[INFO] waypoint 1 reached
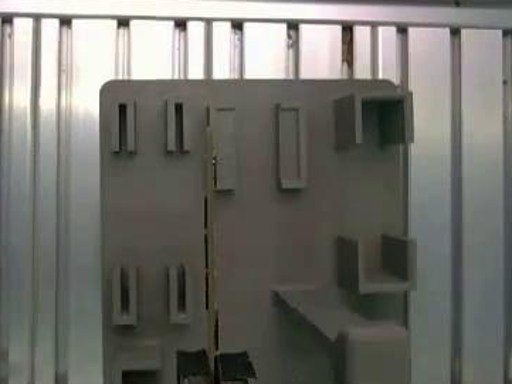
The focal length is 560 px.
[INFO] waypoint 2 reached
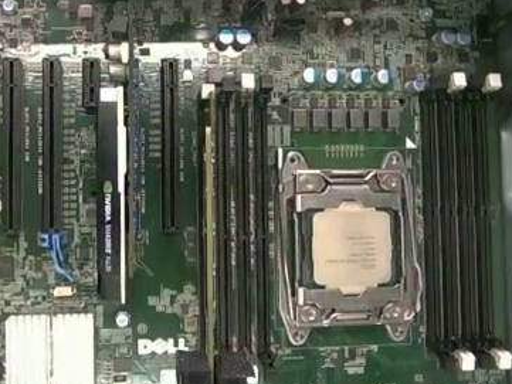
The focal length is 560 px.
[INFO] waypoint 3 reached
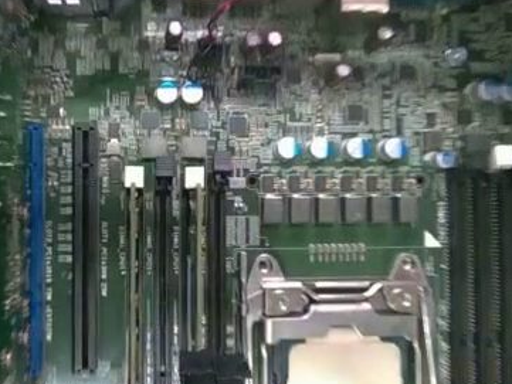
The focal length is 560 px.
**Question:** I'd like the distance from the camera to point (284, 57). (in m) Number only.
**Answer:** 0.219

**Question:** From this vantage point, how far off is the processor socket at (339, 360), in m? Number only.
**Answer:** 0.218

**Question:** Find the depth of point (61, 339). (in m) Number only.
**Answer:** 0.205

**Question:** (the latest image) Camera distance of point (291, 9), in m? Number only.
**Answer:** 0.211

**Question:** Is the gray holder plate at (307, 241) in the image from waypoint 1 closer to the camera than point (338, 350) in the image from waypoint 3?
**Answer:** No

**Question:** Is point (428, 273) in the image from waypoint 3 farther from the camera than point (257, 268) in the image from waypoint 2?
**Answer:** No

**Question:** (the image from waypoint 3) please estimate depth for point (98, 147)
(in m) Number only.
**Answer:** 0.205

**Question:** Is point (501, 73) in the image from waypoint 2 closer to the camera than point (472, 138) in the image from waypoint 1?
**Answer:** Yes

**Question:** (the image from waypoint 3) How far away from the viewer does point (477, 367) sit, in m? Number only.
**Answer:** 0.234

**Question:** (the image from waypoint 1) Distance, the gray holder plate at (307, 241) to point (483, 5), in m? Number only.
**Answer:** 0.220

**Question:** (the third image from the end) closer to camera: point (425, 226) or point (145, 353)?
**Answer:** point (145, 353)

